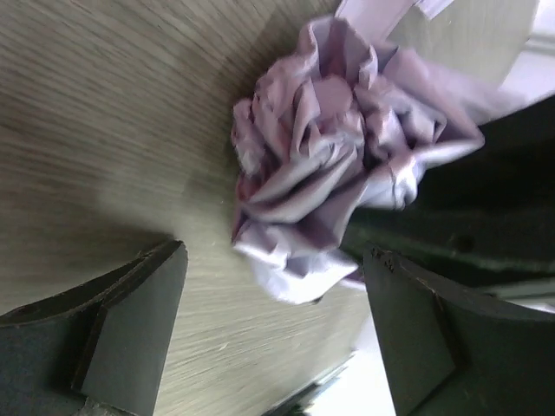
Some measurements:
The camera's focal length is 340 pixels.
[request] Tell me by how much the surface at (477, 77) is farther from the camera than the surface at (328, 93).
Options: 54 cm | 36 cm | 24 cm | 16 cm
[reply] 36 cm
[request] Tell me by how much the surface at (492, 96) is farther from the camera than the surface at (130, 120).
Options: 5 cm | 3 cm
[reply] 5 cm
[request] Roughly how far is the surface at (130, 120) from the surface at (87, 218) in the actual scene?
Options: 7 cm | 2 cm | 1 cm | 4 cm
[reply] 4 cm
